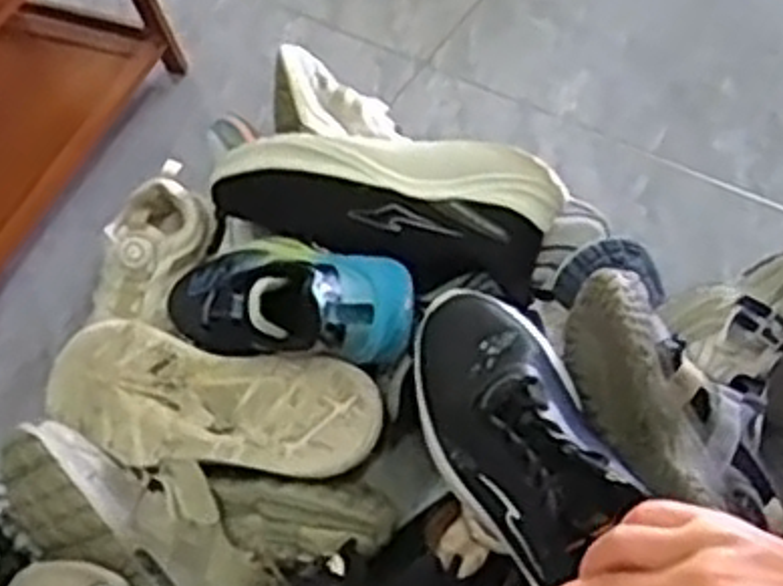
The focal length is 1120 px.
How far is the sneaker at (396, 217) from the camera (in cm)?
91.3
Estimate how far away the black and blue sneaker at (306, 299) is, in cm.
90.3
